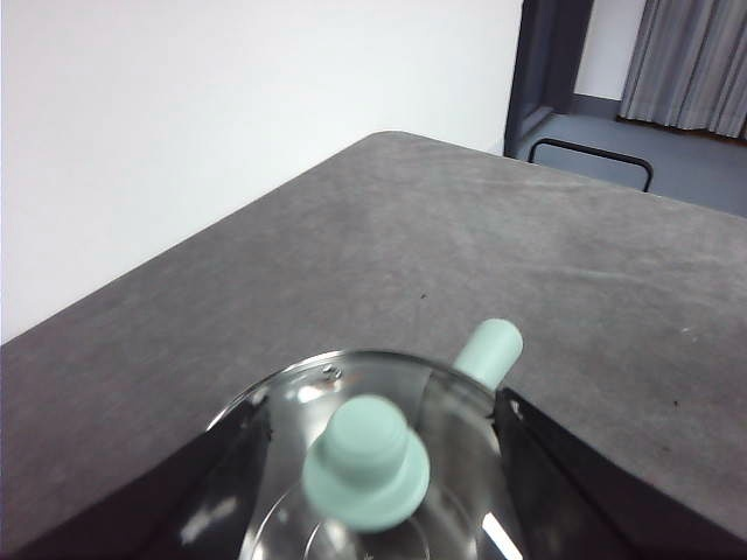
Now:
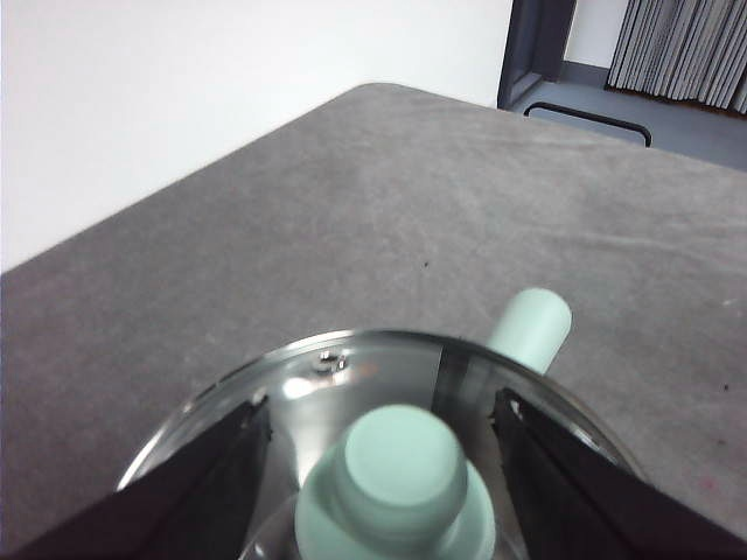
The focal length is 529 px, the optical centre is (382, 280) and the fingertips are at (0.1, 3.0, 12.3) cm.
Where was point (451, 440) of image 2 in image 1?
[398, 416]
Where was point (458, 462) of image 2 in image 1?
[402, 429]
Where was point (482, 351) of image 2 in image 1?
[442, 368]
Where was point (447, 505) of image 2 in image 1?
[394, 453]
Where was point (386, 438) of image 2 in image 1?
[358, 415]
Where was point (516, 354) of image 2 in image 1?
[474, 371]
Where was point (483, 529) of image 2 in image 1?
[421, 473]
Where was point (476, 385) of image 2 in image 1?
[446, 395]
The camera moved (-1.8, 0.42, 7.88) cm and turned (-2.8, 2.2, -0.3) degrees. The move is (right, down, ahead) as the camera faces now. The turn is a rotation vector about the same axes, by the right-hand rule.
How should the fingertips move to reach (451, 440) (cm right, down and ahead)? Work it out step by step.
Same point in image 1: (398, 416)
Lens distortion: small
With the camera's turn undone = (398, 416) rotated by (2.8, -2.2, 0.3) degrees = (377, 389)
Shift in x = 377 - 451 = -74 px
Pixels from centre = 377 - 382 = -5 px
Depth = (focal length × move right - pixels from centre × move ahead) / shift = (529 × (-1.8) - (-5) × 7.88) / (-74) = (-952.2 - (-39.4)) / (-74) = -912.8 / (-74) = 12.3 cm
Right of the camera = (x - centre x) × depth / focal length = (451 - 382) × 12.3 / 529 = 1.6 cm
Down from the camera = (y - centre y) × depth / focal length = (440 - 280) × 12.3 / 529 = 3.7 cm
Offset = (right, down, depth) - fingertips = (1.6, 3.7, 12.3) - (0.1, 3.0, 12.3) = (1.5, 0.7, 0.0) cm
Is that point where the fingertips would close? yes
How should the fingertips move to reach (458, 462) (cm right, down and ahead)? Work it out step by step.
Same point in image 1: (402, 429)
Lens distortion: small
With the camera's turn undone = (402, 429) rotated by (2.8, -2.2, 0.3) degrees = (381, 401)
Shift in x = 381 - 458 = -77 px
Pixels from centre = 381 - 382 = -1 px
Depth = (focal length × move right - pixels from centre × move ahead) / shift = (529 × (-1.8) - (-1) × 7.88) / (-77) = (-952.2 - (-7.88)) / (-77) = -944.32 / (-77) = 12.3 cm
Right of the camera = (x - centre x) × depth / focal length = (458 - 382) × 12.3 / 529 = 1.8 cm
Down from the camera = (y - centre y) × depth / focal length = (462 - 280) × 12.3 / 529 = 4.2 cm
Offset = (right, down, depth) - fingertips = (1.8, 4.2, 12.3) - (0.1, 3.0, 12.3) = (1.7, 1.2, 0.0) cm
Is that point where the fingertips would close? maybe
